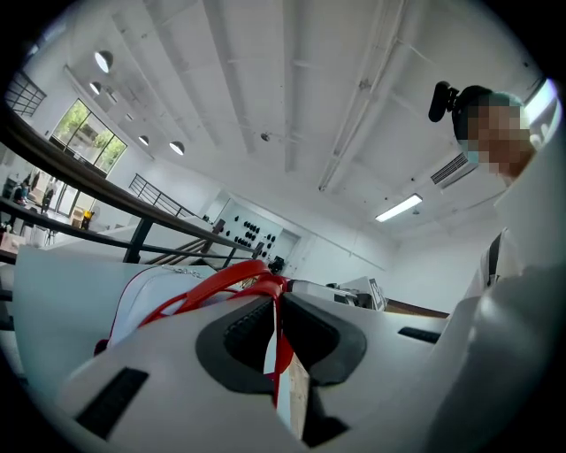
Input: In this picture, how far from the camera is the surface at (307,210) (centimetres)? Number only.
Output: 397
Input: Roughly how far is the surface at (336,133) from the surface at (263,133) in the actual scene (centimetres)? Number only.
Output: 151
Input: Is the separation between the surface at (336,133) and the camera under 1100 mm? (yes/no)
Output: No.
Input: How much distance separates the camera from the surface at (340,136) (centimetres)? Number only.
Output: 218
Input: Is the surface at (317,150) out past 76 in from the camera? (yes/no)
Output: Yes.
